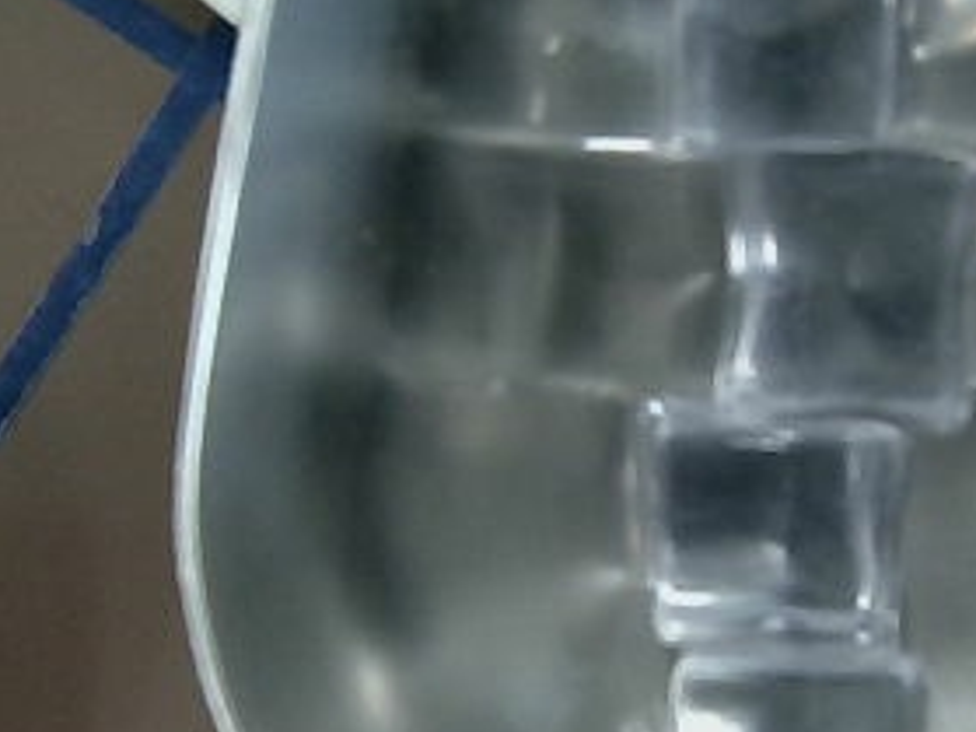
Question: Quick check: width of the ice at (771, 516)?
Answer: 0.8 in

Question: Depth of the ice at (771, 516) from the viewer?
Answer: 4.6 in

